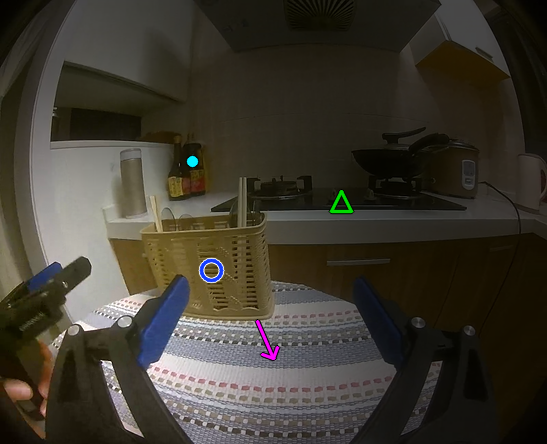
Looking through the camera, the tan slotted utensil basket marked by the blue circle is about 10.3 in away.
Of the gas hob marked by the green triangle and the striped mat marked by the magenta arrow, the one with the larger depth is the gas hob.
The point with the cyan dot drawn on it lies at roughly 33.8 in from the camera.
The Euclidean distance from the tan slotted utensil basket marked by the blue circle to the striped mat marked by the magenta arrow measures 5.4 in.
